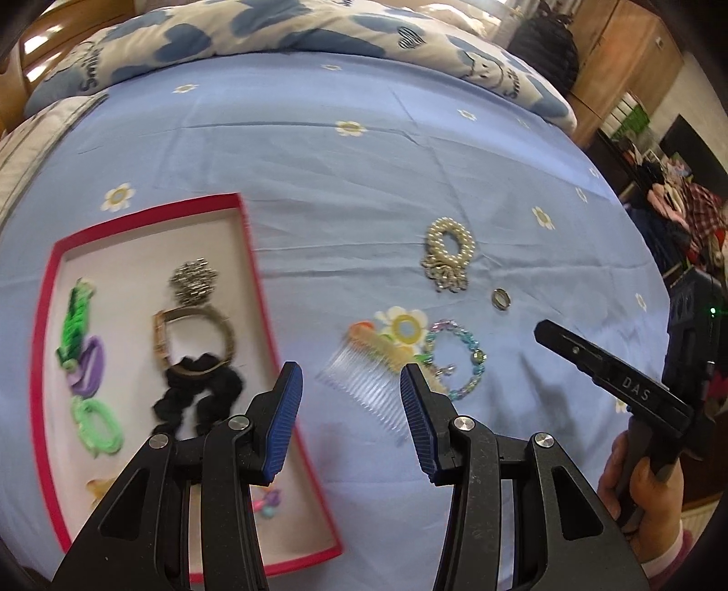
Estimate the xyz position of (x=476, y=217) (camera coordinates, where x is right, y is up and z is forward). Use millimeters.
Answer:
(153, 100, 310)

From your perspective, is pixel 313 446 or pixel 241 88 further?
pixel 241 88

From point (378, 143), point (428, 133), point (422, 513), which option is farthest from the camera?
point (428, 133)

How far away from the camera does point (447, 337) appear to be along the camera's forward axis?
0.225 metres

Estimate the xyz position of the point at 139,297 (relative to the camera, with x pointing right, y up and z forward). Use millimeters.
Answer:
(-172, 2, 181)

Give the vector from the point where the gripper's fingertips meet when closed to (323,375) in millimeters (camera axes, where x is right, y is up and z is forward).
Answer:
(-19, -18, 58)

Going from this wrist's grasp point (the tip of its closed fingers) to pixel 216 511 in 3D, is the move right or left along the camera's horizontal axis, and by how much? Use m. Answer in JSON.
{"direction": "left", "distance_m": 0.029}

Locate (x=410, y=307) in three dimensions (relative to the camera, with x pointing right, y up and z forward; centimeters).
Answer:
(4.9, -0.6, 23.2)

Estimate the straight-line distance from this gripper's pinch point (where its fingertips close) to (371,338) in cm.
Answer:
7.1

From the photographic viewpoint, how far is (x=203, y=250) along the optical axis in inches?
8.47

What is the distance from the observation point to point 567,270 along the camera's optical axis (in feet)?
1.036

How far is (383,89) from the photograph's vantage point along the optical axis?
0.452 meters

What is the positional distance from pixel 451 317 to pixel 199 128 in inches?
15.55

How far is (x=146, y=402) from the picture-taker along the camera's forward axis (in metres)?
0.147

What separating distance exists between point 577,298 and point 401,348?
29.3 cm

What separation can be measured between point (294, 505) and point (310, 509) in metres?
0.011

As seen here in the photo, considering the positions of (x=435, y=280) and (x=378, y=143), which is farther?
(x=378, y=143)

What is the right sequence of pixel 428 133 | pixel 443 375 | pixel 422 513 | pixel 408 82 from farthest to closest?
pixel 408 82, pixel 428 133, pixel 443 375, pixel 422 513

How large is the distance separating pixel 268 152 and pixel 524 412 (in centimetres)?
38.4

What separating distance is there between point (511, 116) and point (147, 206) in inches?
36.02

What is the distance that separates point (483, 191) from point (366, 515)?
397 millimetres

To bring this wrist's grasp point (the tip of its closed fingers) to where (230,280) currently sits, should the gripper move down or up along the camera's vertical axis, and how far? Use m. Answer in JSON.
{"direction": "up", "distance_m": 0.050}

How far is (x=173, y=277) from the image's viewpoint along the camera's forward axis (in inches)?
7.72

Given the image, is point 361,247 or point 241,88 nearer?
point 361,247

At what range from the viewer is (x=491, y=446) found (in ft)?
0.211

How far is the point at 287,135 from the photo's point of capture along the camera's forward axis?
0.313 meters

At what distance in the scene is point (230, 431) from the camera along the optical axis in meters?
0.071
